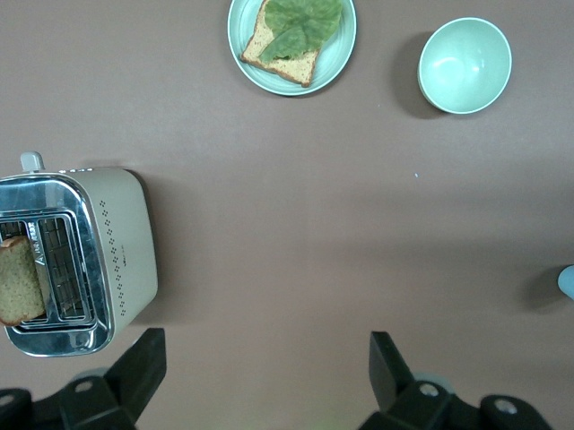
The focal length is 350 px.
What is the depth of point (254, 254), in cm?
62.0
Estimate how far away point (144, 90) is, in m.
0.573
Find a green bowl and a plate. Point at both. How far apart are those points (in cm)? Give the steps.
Green bowl: at (465, 64), depth: about 54.2 cm
Plate: at (335, 53), depth: about 54.7 cm
Difference in the image plane: about 20.4 cm
Depth difference = 54.7 - 54.2 = 0.5 cm
Straight-line distance = sqrt(difference in the image plane^2 + depth difference^2) = sqrt(20.4^2 + 0.5^2) = 20.4 cm
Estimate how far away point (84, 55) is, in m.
0.566
